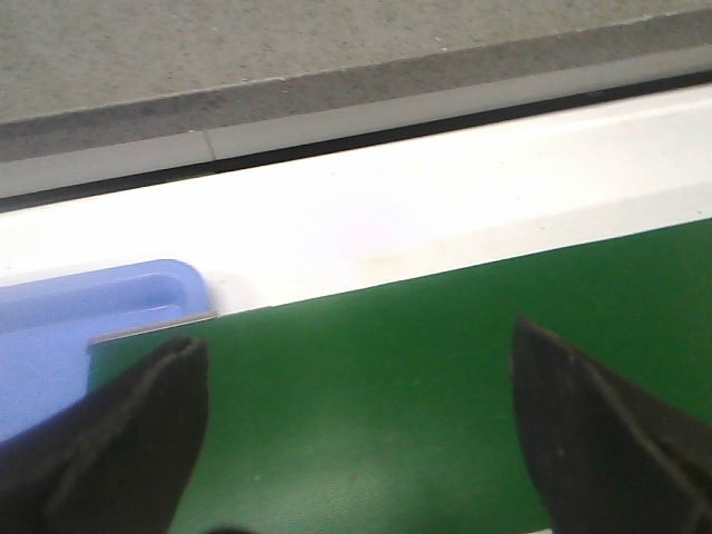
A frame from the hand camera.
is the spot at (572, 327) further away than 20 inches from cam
Nope.
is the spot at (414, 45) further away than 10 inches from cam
Yep.
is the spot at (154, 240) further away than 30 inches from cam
Nope.
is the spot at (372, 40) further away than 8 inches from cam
Yep.
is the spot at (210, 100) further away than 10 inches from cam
Yep.
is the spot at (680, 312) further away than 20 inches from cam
Nope.
